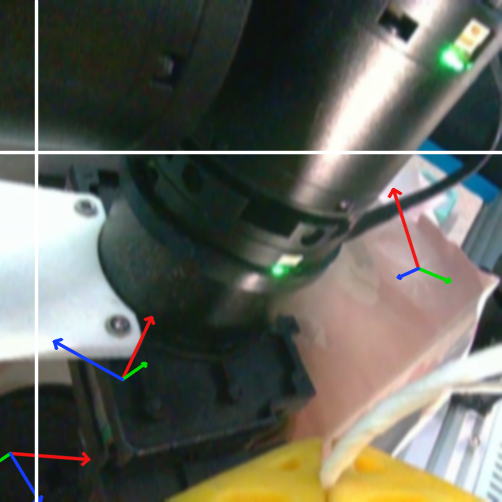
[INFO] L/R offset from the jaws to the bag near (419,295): Right by 4.3 cm.
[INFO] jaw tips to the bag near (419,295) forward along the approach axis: 13.4 cm.
